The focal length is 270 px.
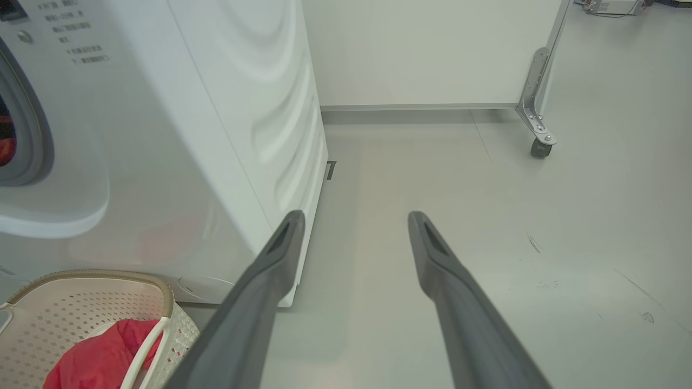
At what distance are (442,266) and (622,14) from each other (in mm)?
3223

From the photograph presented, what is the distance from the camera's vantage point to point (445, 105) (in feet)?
2.746

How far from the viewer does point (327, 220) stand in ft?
2.171

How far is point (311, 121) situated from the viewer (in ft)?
2.097

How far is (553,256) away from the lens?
53.3cm

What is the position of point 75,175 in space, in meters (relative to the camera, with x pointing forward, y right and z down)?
(0.293, -0.310, -0.043)

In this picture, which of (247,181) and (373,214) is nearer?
(247,181)

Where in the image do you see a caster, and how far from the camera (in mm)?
(540, 149), 718 mm

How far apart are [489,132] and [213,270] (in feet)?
2.917

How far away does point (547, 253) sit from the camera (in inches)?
21.16

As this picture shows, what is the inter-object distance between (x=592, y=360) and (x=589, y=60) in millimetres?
1500

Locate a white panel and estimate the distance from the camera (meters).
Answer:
(432, 49), 0.724 meters

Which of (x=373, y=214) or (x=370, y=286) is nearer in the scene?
(x=370, y=286)

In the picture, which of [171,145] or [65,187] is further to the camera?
[65,187]

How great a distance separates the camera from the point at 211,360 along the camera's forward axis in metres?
0.056

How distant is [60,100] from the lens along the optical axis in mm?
222

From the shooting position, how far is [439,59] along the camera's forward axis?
2.434 ft

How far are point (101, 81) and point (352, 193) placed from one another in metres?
0.572

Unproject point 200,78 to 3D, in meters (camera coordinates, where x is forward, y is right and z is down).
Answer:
(0.239, -0.132, -0.124)
